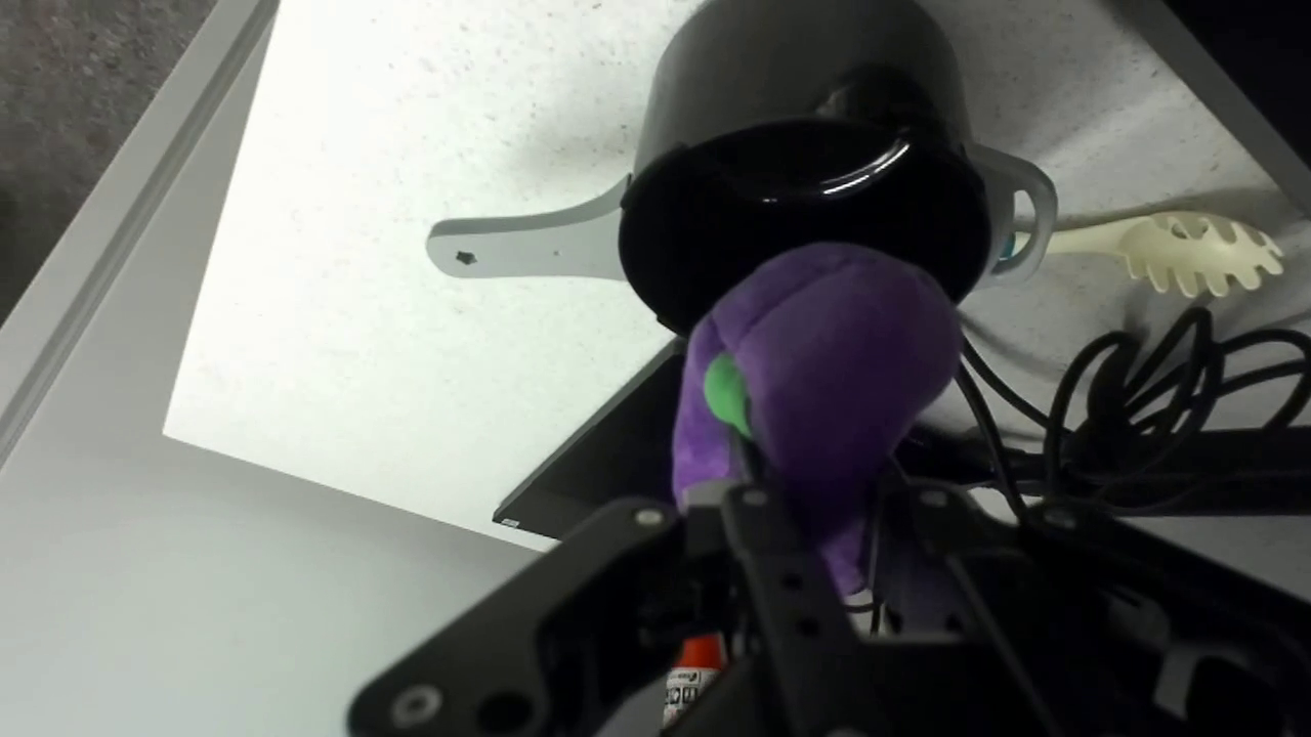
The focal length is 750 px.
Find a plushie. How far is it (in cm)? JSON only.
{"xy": [850, 347], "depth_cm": 14.0}
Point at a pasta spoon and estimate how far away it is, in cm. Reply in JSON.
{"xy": [1194, 251], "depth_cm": 30.6}
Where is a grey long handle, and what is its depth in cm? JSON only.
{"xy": [533, 246], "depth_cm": 25.6}
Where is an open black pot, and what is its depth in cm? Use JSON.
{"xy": [798, 82], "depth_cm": 20.7}
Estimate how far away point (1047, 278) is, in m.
0.352
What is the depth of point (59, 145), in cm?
155.4
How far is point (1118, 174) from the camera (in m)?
0.291
